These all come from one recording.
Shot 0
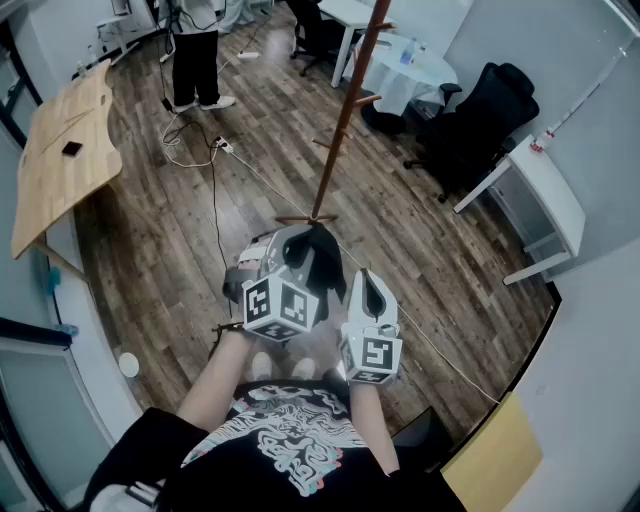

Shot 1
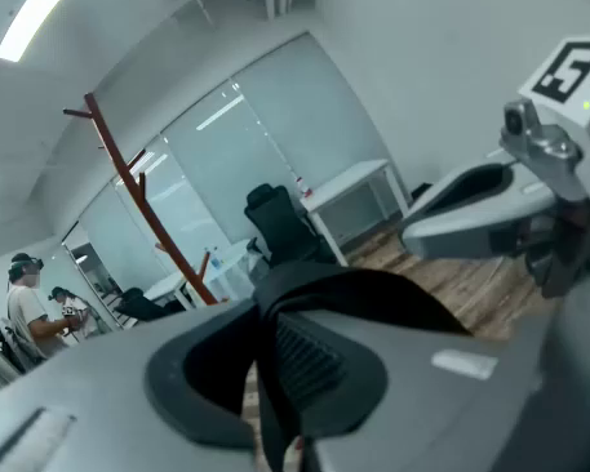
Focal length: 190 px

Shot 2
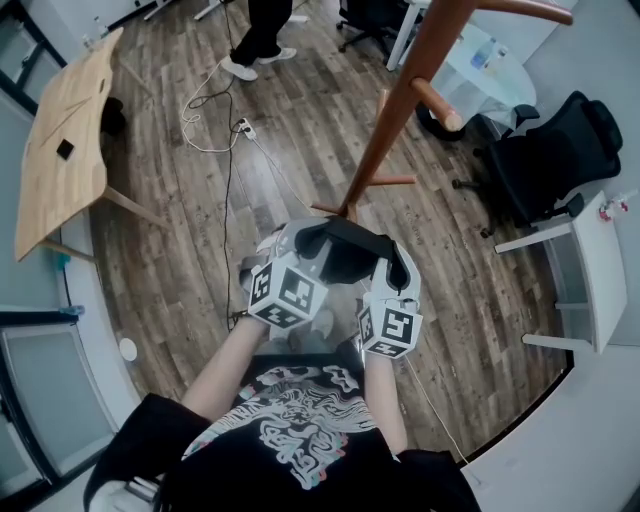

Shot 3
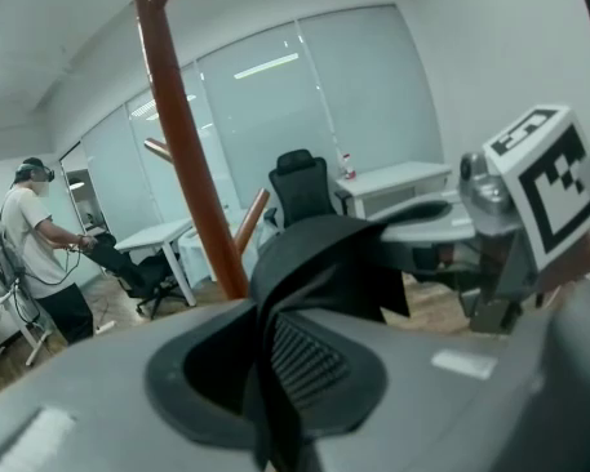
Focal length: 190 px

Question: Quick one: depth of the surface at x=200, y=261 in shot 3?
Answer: around 1.23 m

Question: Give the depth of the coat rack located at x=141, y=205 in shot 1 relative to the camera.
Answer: around 0.42 m

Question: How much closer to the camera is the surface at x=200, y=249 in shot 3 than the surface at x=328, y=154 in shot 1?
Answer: 0.90 m

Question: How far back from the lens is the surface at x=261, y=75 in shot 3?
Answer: around 1.47 m

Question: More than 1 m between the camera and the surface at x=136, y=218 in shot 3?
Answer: yes

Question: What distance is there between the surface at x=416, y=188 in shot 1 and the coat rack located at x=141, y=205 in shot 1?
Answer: around 2.76 m

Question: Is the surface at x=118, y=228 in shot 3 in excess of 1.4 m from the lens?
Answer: yes

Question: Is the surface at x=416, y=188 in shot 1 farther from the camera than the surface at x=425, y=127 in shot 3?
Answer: yes

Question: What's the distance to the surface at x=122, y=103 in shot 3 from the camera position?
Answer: around 1.44 m

